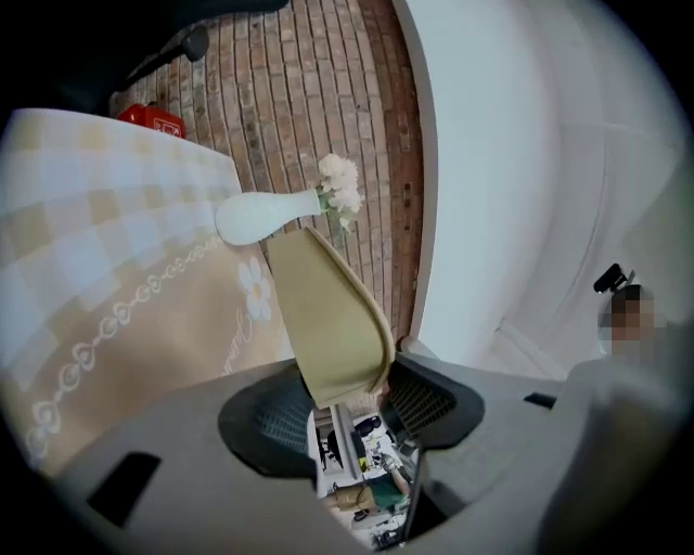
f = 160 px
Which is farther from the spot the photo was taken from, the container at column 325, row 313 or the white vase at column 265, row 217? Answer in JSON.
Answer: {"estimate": "white vase"}
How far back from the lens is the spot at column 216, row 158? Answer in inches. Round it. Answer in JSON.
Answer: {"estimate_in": 10}
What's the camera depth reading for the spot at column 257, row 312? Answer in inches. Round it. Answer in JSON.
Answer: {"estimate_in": 14}
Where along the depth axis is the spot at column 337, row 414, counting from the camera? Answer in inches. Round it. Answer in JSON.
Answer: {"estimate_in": 42}
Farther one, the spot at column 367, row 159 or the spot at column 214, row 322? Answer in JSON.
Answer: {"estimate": "spot at column 367, row 159"}
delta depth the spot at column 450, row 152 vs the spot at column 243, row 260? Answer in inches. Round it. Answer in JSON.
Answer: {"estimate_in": 5}
